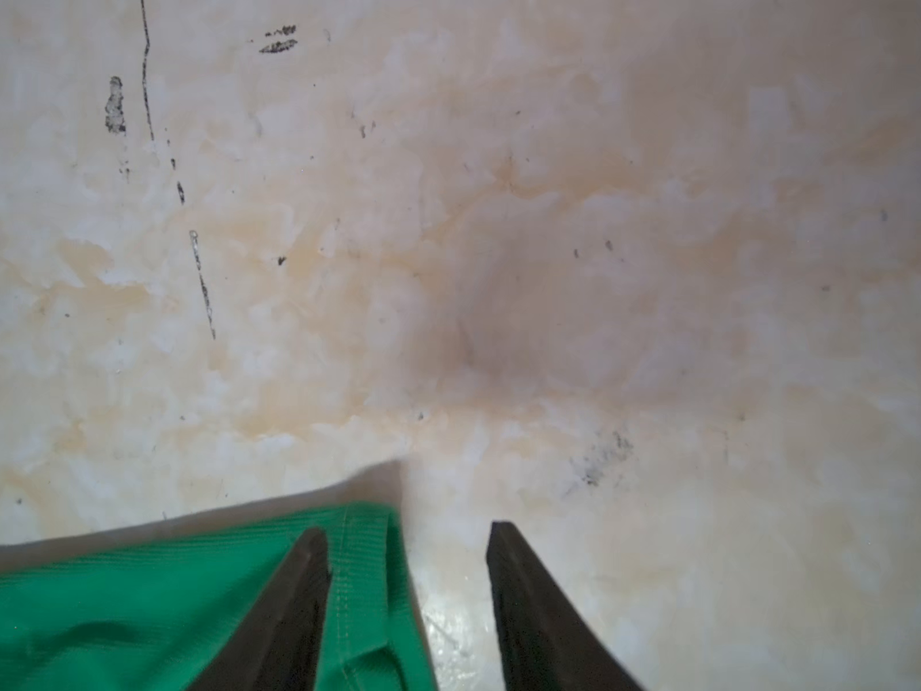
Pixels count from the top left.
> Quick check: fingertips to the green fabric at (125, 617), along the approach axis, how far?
About 34 millimetres.
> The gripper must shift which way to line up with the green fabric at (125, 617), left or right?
Left, judging by the image.
